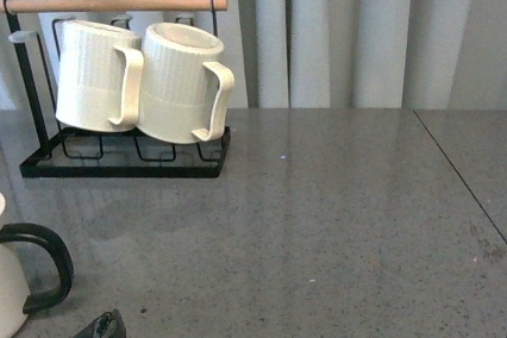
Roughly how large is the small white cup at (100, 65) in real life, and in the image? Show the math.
Actual size ≈ 10.1 cm
Opposite edges: (96, 130), (103, 25)
Apparent size = √((103 − 96)² + (130 − 25)²) = 105 px
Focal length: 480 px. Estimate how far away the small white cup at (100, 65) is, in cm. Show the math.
Depth = focal length × actual size ÷ apparent size = 480 × 10.1 ÷ 105 = 46.2 cm
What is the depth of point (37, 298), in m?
0.322
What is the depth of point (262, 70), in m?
0.735
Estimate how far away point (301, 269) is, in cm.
37.8
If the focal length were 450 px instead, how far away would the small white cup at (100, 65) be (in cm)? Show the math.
Depth = focal length × actual size ÷ apparent size = 450 × 10.1 ÷ 105 = 43.3 cm
